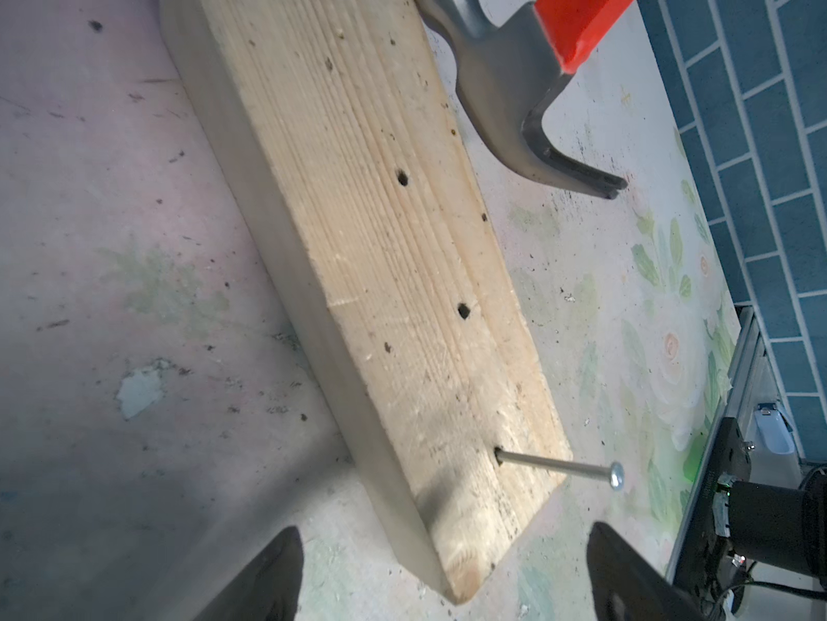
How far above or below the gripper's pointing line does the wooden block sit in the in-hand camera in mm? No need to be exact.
up 104
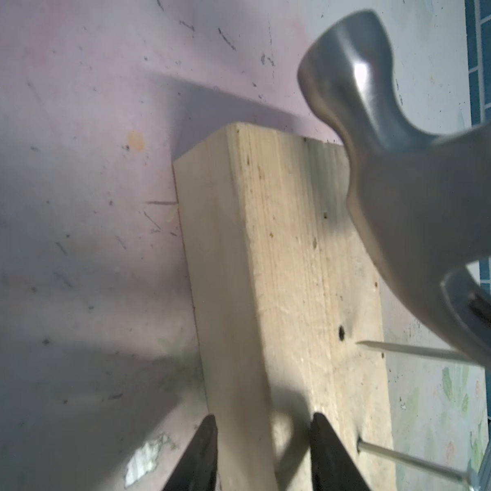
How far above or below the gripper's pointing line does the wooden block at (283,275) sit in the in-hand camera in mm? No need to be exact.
up 43
